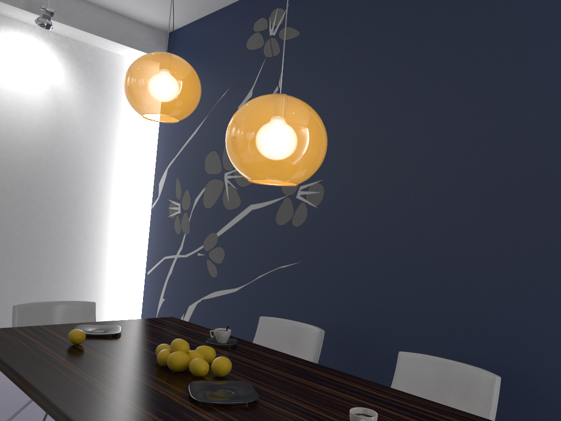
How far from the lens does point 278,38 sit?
407cm

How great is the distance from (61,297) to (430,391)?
3.94m

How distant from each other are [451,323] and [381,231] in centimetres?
72

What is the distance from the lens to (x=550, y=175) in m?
2.47

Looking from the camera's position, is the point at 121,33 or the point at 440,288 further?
the point at 121,33

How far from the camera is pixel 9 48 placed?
15.1 feet

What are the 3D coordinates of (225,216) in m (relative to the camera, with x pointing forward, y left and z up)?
(4.36, 0.49, -0.05)

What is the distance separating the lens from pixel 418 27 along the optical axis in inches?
122

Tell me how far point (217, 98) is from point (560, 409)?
11.9ft

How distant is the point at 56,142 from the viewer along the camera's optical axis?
490 centimetres

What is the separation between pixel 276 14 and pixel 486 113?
84.2 inches

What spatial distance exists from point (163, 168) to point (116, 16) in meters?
1.62

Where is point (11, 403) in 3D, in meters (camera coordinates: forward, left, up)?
(3.48, 1.93, -1.38)

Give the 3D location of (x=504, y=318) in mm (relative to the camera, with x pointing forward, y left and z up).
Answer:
(2563, -1181, -571)

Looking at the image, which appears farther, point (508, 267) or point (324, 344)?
point (324, 344)

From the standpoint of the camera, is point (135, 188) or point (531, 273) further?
point (135, 188)

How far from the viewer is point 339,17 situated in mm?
3601

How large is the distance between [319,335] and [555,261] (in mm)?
1339

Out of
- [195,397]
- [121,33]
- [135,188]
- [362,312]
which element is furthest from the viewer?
[135,188]

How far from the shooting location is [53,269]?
16.1 feet

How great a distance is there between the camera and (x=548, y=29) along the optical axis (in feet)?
8.34

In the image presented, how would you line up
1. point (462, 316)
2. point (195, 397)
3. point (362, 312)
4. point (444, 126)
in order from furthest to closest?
point (362, 312) → point (444, 126) → point (462, 316) → point (195, 397)

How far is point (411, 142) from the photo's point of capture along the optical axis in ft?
10.1
